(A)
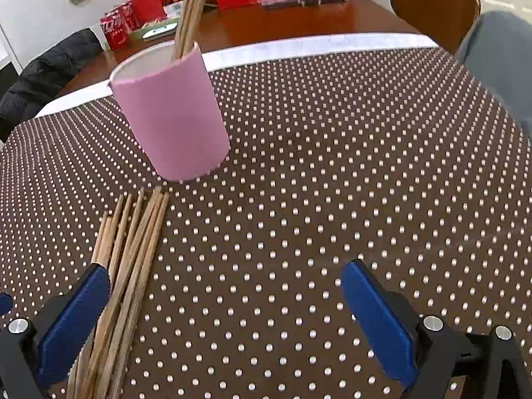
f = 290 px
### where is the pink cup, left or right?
Left.

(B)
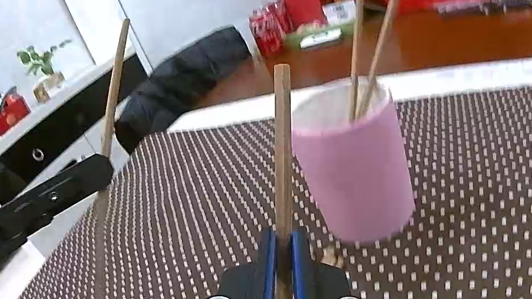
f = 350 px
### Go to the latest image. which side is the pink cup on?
Right.

